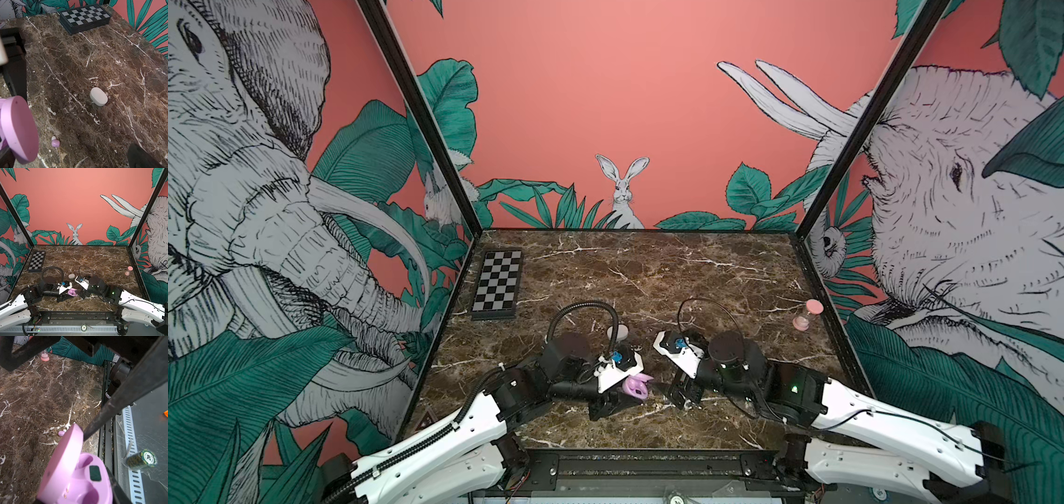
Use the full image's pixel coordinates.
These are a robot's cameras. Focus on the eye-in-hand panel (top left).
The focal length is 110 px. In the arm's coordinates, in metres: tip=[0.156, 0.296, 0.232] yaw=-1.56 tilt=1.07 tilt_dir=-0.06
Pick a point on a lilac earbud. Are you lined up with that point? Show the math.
Lilac earbud: pixel (55, 142)
Spot straight below the gripper: (58, 161)
Gap right in the picture ≈ -0.011 m
Gap up in the picture ≈ 0.038 m
Picture right, in the arm's axes = (cos(yaw), sin(yaw)) = (cos(-1.56), sin(-1.56)) = (0.011, -1.000)
Picture up, in the arm's axes = (-sin(yaw), cos(yaw)) = (1.000, 0.011)
Move = gap right · picture right + gap up · picture up = -0.011 · (0.011, -1.000) + 0.038 · (1.000, 0.011) = (0.038, 0.011) m
Target = tip + move = (0.156, 0.296) + (0.038, 0.011) = (0.194, 0.307) m
Length of the move = √(0.038² + 0.011²) = 0.040 m
Lined up (within 0.02 m)? 0.040 ≥ 0.02, so no
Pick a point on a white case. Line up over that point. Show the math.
White case: pixel (98, 96)
Spot straight below the gripper: (58, 161)
Gap right in the picture ≈ 0.116 m
Gap up in the picture ≈ 0.158 m
Picture right, in the arm's axes = (cos(yaw), sin(yaw)) = (cos(-1.56), sin(-1.56)) = (0.011, -1.000)
Picture up, in the arm's axes = (-sin(yaw), cos(yaw)) = (1.000, 0.011)
Move = gap right · picture right + gap up · picture up = 0.116 · (0.011, -1.000) + 0.158 · (1.000, 0.011) = (0.159, -0.114) m
Target = tip + move = (0.156, 0.296) + (0.159, -0.114) = (0.315, 0.182) m
Length of the move = √(0.159² + (-0.114)²) = 0.196 m
Already lined up (within 0.02 m)? 0.196 ≥ 0.02, so no
